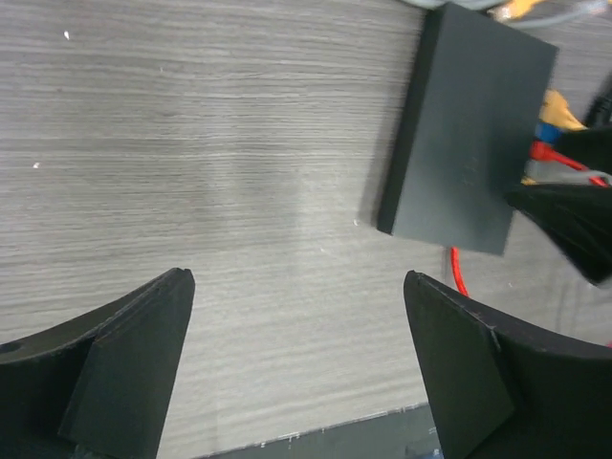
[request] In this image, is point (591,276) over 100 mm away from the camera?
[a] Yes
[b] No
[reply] a
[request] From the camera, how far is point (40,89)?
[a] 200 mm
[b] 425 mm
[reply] a
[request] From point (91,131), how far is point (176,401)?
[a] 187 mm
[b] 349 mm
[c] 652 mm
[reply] a
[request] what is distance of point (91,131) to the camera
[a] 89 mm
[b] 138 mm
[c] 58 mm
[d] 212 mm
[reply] d
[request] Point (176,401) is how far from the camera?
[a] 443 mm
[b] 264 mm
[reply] b
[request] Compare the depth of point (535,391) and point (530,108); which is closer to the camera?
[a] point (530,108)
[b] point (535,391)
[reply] b
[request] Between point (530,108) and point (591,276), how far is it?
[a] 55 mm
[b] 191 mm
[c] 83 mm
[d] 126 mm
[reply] d
